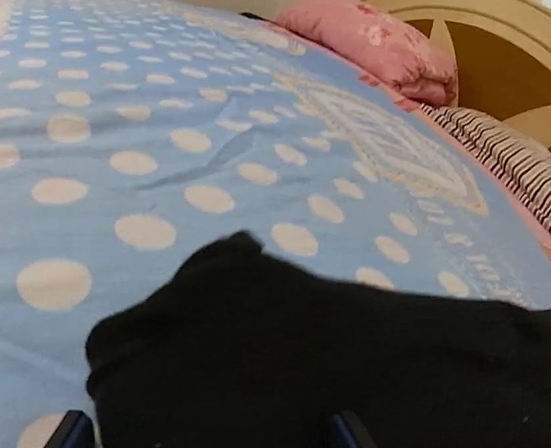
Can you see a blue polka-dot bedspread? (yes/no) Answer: Yes.
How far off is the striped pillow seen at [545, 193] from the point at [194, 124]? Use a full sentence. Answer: The straight-line distance between the point at [194, 124] and the striped pillow seen at [545, 193] is 74.7 centimetres.
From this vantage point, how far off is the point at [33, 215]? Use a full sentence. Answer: The distance from the camera to the point at [33, 215] is 17.1 centimetres.
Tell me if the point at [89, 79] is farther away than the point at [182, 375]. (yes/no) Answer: Yes.
